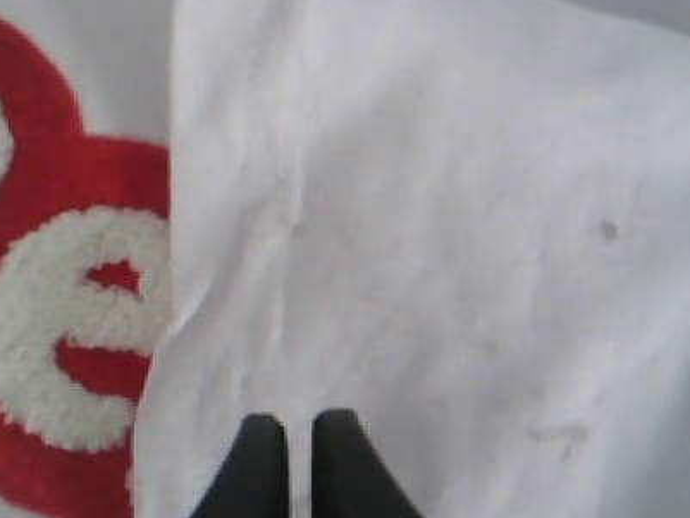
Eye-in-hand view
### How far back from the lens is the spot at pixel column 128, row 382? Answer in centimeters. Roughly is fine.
15 cm

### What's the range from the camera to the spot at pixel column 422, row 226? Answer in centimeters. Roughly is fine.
14 cm

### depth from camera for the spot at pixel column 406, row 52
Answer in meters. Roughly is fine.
0.13 m

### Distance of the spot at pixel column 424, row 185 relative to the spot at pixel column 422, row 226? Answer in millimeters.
7 mm

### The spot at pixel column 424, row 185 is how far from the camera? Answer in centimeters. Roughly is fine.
14 cm

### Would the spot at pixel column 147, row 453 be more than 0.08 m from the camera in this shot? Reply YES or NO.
YES

